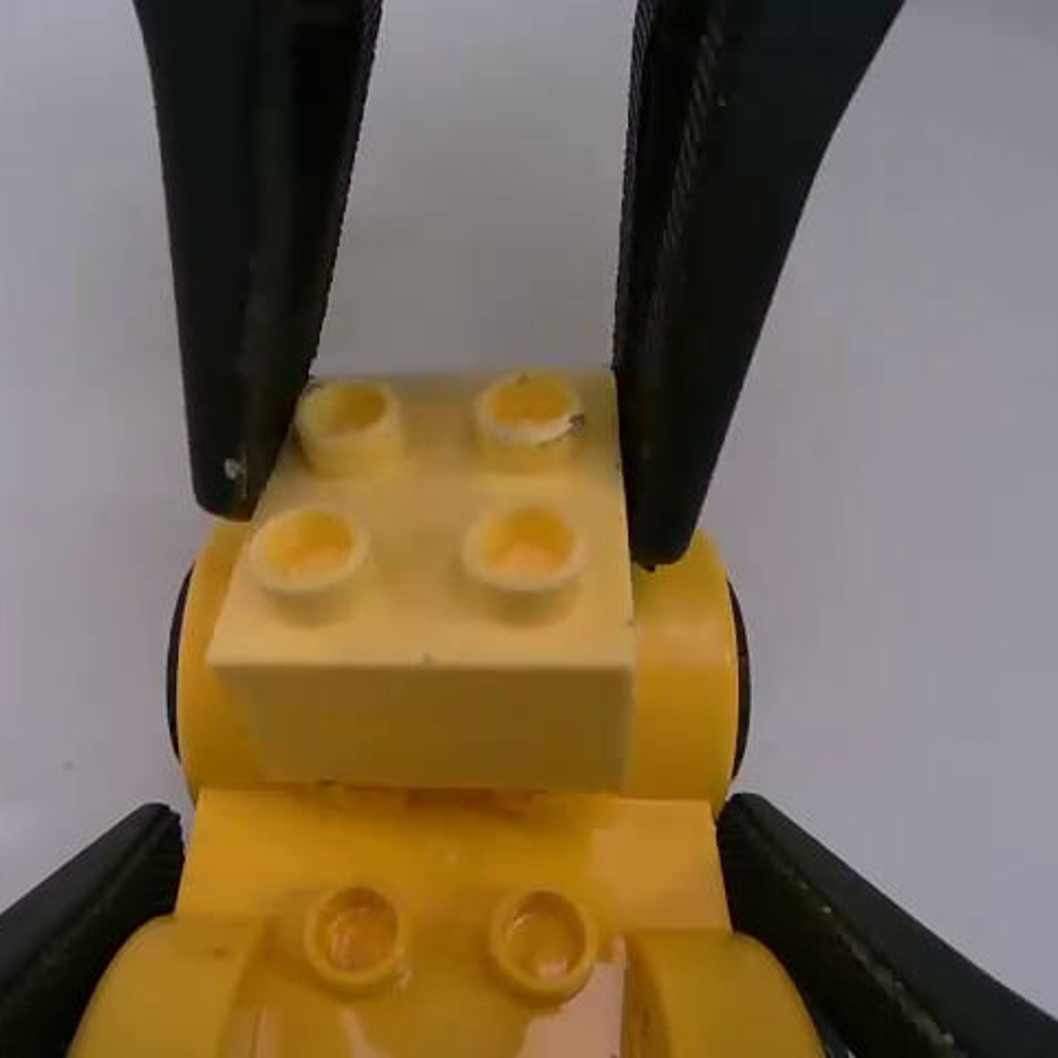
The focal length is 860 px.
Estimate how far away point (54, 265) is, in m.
0.165
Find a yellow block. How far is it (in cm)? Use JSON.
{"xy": [422, 629], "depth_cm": 6.6}
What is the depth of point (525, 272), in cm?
16.9
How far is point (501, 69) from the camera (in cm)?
21.7
